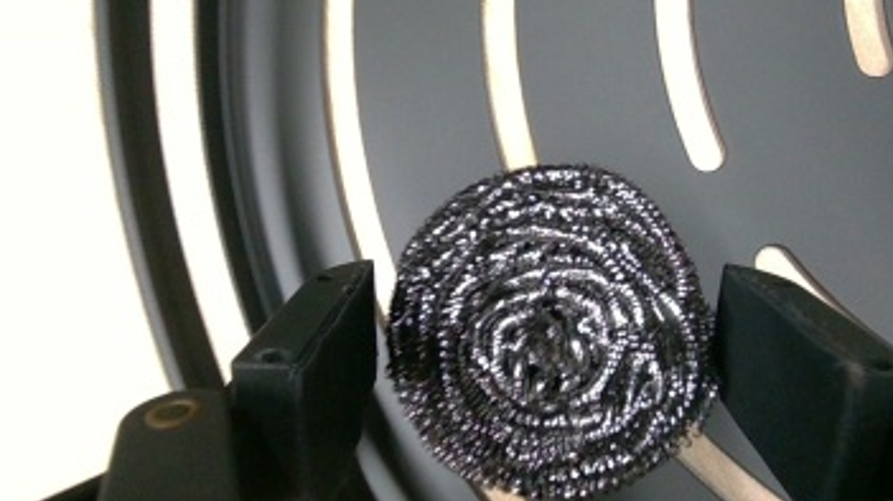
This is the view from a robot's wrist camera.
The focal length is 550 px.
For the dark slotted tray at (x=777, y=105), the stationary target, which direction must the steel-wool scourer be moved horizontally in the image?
right

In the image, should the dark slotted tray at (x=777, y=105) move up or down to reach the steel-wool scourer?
down

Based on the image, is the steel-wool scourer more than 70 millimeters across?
no

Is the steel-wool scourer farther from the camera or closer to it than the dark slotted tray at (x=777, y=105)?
closer

